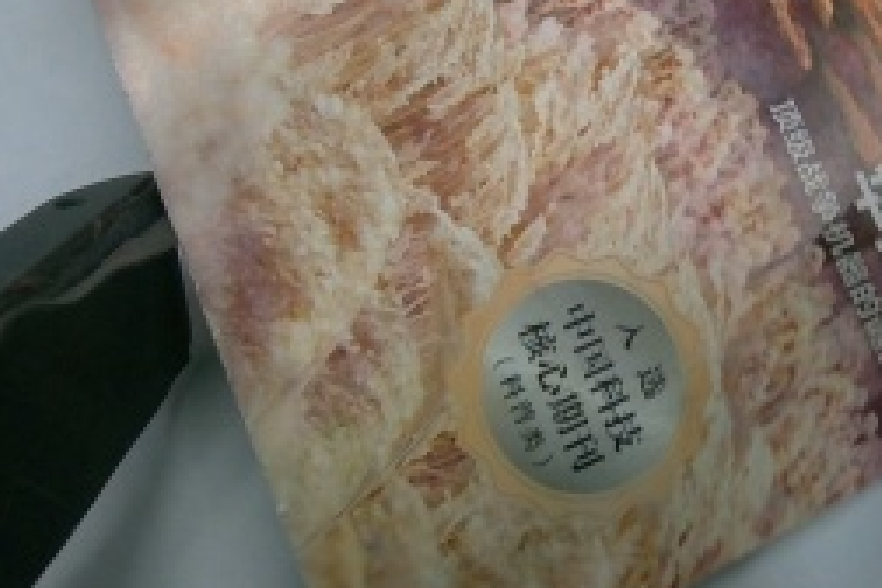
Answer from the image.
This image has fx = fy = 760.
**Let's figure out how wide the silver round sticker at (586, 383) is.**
23 millimetres

